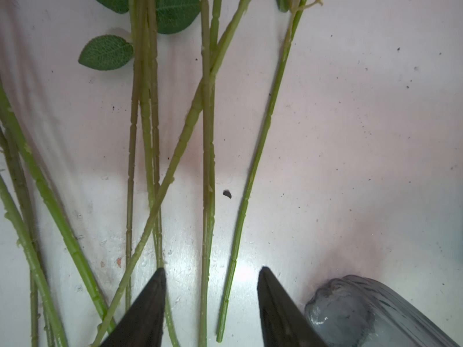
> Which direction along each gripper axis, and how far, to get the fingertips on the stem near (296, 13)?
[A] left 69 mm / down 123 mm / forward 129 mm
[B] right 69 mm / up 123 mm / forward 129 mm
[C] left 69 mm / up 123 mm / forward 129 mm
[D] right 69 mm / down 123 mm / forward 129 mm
B
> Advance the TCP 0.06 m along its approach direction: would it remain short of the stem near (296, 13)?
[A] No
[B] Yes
B
